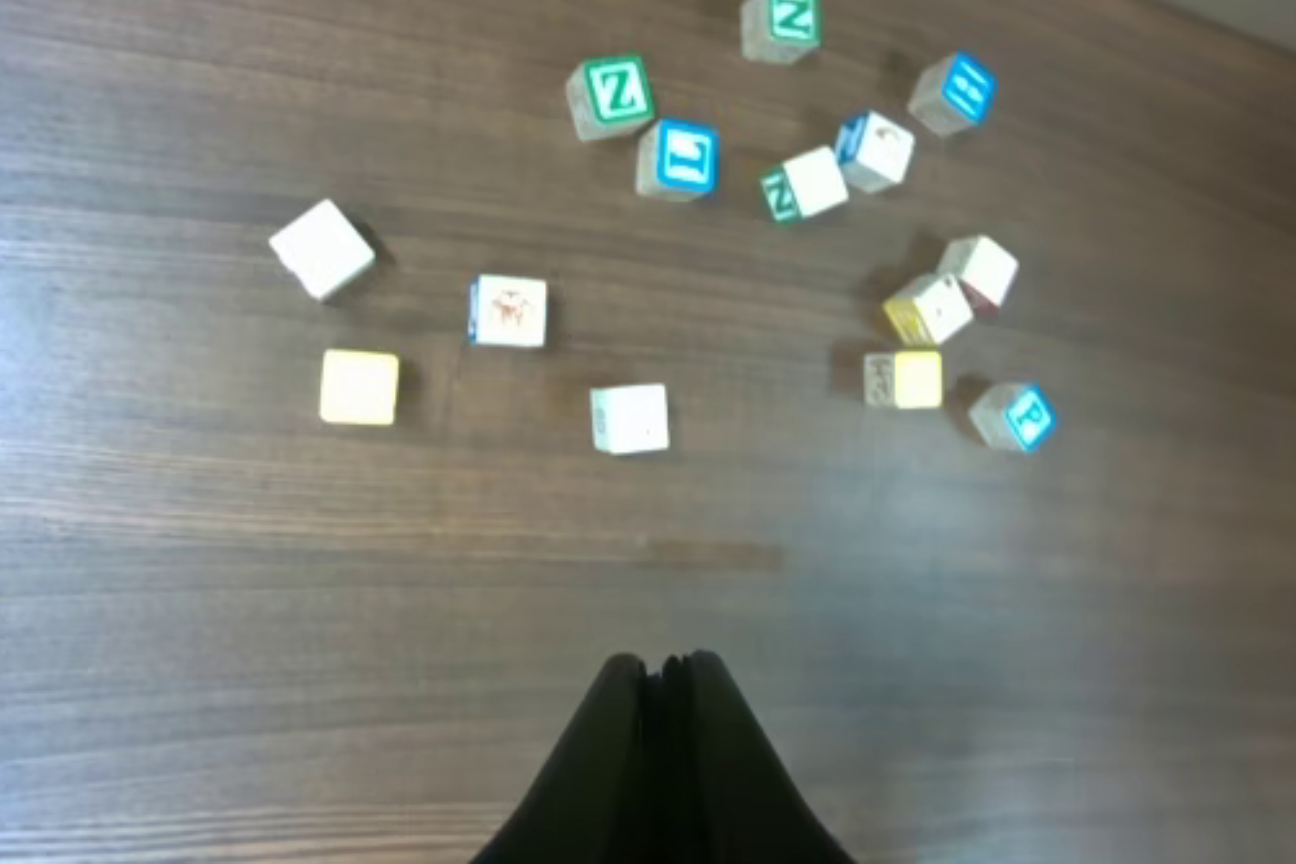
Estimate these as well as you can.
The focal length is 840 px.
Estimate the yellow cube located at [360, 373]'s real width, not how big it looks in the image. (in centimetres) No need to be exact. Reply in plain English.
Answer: Probably around 3 cm.
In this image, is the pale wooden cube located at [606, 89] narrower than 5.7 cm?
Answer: Yes
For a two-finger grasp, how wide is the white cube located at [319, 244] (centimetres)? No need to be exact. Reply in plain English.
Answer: Best guess: 3 cm.
